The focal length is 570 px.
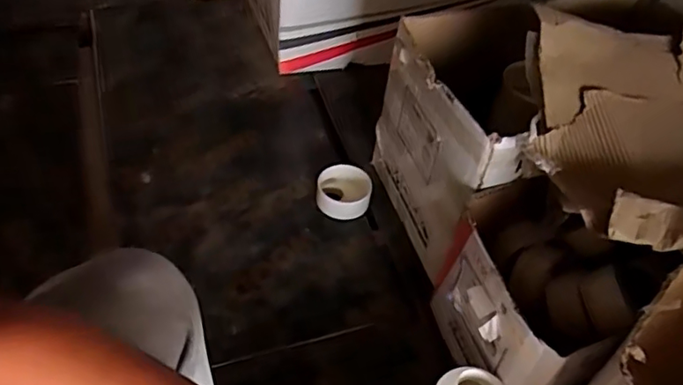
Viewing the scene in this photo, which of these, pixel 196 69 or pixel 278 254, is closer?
pixel 278 254

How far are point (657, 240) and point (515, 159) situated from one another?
0.231 m

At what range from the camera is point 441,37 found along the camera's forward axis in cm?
101.8

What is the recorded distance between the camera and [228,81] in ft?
4.216

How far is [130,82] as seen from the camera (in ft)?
4.713

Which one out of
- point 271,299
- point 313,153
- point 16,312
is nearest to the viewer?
point 16,312

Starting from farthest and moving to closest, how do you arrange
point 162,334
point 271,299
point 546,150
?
point 271,299, point 546,150, point 162,334

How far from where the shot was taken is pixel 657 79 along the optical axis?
848 millimetres

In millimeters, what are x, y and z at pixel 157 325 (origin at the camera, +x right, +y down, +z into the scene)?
(-131, 94, 407)

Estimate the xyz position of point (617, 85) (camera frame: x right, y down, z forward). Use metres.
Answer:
(0.403, -0.157, 0.834)

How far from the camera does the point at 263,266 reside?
102.7 cm

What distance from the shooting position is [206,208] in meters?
1.117

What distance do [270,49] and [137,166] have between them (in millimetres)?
461

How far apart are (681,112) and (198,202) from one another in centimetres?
83.2

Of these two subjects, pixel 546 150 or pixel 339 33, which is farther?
pixel 339 33

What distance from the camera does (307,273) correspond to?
1033mm

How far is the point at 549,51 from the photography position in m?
0.816

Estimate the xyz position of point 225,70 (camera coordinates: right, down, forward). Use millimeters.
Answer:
(-261, -275, 1284)

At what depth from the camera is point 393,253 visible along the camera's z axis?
3.555 ft

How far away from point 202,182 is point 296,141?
23.5 cm

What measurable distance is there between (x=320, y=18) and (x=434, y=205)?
20.62 inches

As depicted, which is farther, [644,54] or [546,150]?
[644,54]

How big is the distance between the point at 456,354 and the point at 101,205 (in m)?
0.722
